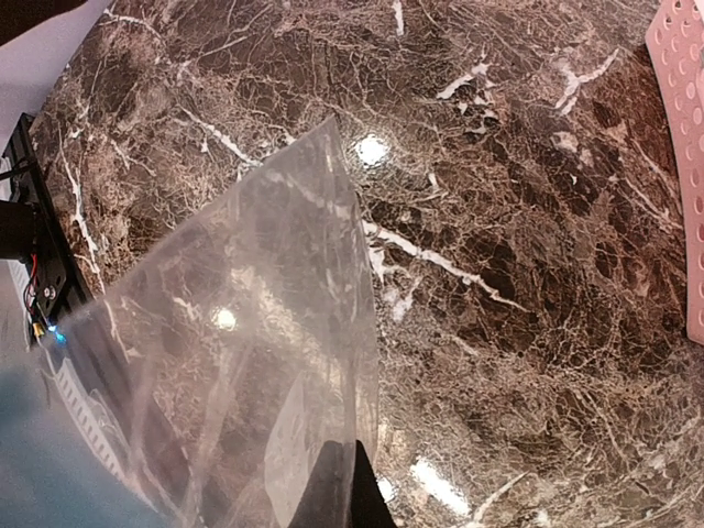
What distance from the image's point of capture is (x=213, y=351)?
0.255 meters

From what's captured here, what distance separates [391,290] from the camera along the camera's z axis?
0.683 ft

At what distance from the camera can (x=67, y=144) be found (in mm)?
321

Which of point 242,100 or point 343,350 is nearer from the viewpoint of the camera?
point 343,350

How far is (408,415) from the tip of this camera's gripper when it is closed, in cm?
11.9

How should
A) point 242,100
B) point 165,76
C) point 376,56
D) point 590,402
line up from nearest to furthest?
point 590,402 → point 376,56 → point 242,100 → point 165,76

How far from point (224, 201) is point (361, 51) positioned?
13.7 cm

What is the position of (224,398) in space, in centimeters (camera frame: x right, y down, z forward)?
(-8.4, 9.6, 25.0)

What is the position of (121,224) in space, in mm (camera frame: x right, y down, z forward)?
(-186, -34, 280)

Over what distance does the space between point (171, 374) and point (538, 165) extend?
11.51 inches

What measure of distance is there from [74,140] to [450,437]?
434 mm

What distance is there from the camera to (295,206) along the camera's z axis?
0.772 ft

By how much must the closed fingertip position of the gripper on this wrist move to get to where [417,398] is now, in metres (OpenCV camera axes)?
(0.042, 0.023, 0.107)

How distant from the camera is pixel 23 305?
0.336 meters

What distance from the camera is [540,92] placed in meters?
0.184

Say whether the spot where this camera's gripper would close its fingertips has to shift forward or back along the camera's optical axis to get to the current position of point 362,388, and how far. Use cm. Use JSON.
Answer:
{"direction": "forward", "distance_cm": 12.1}

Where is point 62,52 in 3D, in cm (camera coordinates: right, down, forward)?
(-36.3, -27.5, 34.0)

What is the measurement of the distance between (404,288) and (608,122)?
15.8cm

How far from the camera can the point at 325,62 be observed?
227 millimetres

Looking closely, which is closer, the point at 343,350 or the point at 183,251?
the point at 343,350

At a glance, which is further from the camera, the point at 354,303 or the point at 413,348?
the point at 354,303

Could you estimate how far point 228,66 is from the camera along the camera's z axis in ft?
0.829

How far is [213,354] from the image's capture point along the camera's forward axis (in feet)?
0.836

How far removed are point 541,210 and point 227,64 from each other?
243 millimetres

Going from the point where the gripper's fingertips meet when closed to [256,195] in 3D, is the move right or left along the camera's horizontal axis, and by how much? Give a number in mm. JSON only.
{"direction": "left", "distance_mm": 57}

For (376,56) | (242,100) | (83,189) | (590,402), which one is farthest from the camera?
(83,189)

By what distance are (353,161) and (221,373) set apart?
170mm
